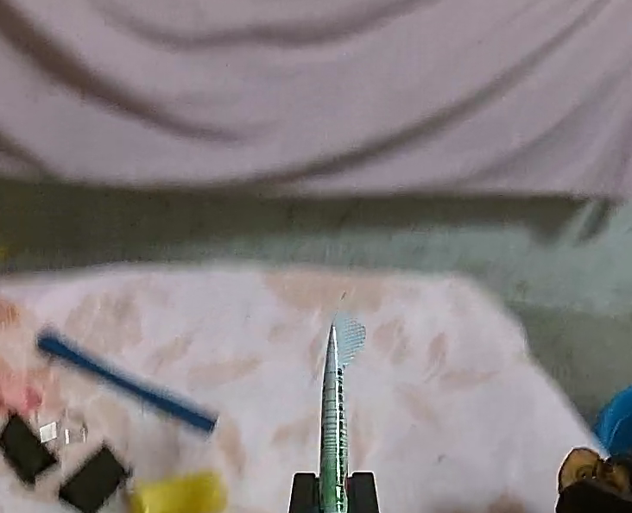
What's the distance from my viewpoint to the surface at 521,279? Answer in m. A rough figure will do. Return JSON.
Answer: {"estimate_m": 1.27}
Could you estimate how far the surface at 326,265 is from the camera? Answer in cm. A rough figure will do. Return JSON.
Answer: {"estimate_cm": 117}
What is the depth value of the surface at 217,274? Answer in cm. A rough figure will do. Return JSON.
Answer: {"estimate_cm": 25}
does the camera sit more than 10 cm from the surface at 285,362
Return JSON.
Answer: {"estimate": true}
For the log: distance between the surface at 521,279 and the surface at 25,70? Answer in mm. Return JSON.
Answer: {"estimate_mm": 1176}
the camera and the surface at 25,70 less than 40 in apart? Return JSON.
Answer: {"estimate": true}
